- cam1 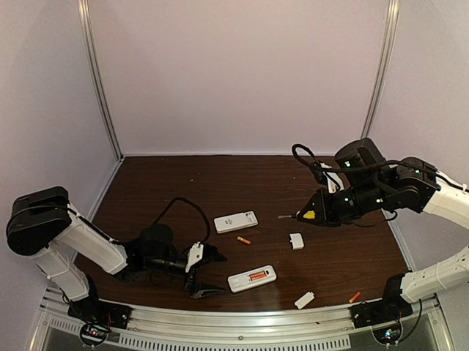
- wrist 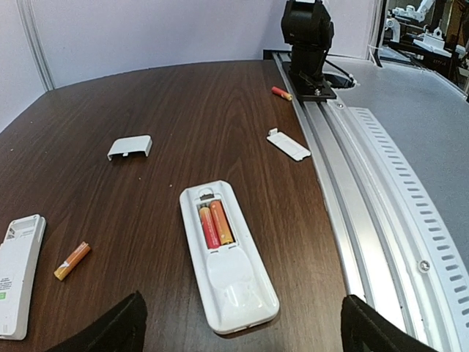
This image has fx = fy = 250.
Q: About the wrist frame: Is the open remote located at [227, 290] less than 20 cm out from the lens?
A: Yes.
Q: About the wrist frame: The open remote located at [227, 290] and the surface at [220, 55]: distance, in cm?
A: 61.2 cm.
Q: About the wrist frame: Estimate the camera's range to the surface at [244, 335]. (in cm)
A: 14.5 cm.
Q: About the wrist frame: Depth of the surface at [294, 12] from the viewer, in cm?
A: 33.5 cm.
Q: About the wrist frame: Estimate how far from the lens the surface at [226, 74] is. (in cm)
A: 48.0 cm.
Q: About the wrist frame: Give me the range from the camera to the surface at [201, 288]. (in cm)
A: 15.6 cm.
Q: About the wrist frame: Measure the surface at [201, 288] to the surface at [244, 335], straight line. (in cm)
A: 4.4 cm.
